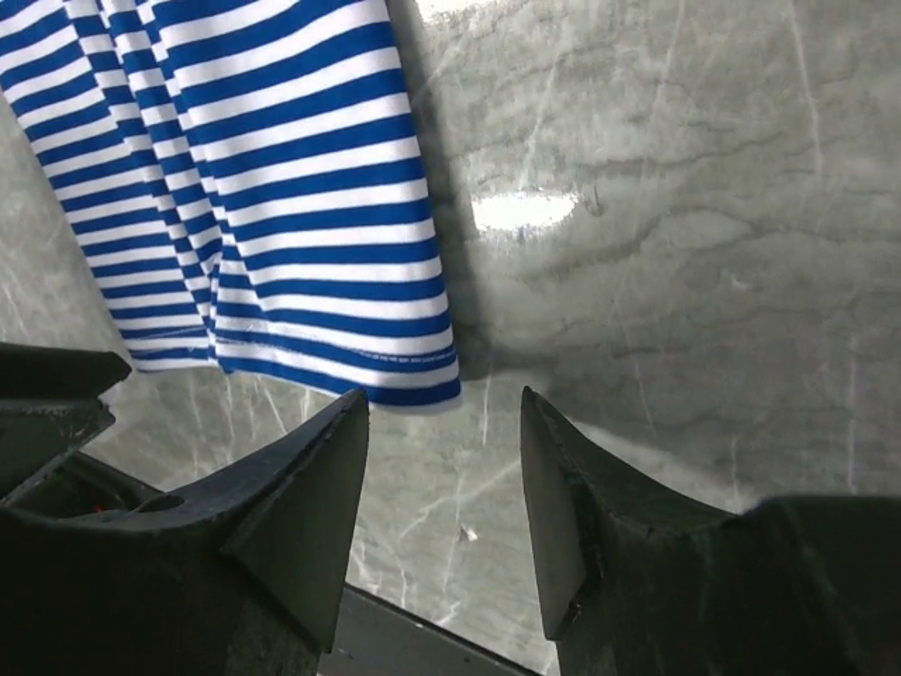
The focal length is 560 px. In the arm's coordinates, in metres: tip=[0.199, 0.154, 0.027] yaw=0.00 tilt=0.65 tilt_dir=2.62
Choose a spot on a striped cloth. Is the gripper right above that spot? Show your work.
Striped cloth: pixel (227, 148)
Spot straight below the gripper: (448, 398)
Error right in the picture ~ -0.073 m
Error up in the picture ~ 0.058 m
Picture right, in the arm's axes = (cos(yaw), sin(yaw)) = (cos(0.00), sin(0.00)) = (1.000, 0.000)
Picture up, in the arm's axes = (-sin(yaw), cos(yaw)) = (0.000, 1.000)
Move = error right * picture right + error up * picture up = -0.073 * (1.000, 0.000) + 0.058 * (0.000, 1.000) = (-0.073, 0.058) m
New position = tip + move = (0.199, 0.154) + (-0.073, 0.058) = (0.126, 0.212) m
Length of the move = sqrt((-0.073)**2 + 0.058**2) = 0.093 m
Lined up (within 0.02 m)? 0.093 >= 0.02, so no
